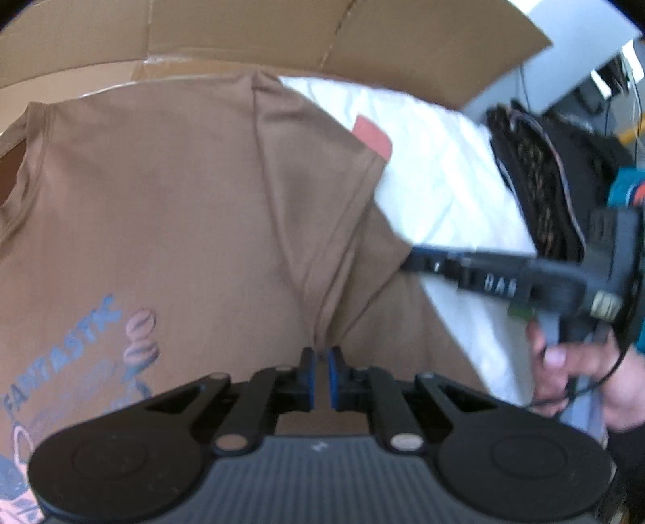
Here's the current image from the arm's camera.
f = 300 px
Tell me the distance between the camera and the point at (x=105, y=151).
15.5 centimeters.
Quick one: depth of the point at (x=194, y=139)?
18.5 centimeters.
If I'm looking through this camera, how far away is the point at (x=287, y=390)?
9.1 centimeters.
